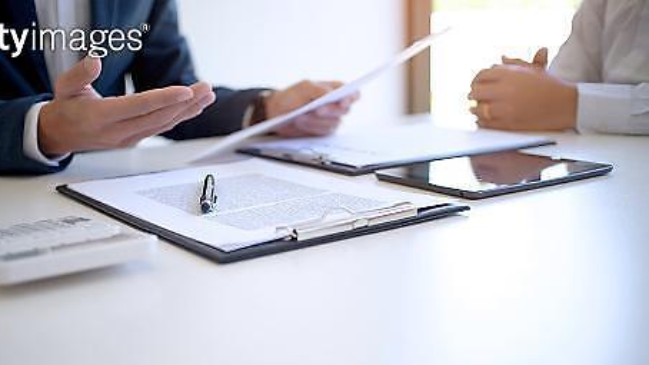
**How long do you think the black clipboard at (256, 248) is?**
28.4 cm

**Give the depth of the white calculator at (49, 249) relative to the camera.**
80.1 cm

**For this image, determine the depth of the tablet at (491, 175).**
108.1 cm

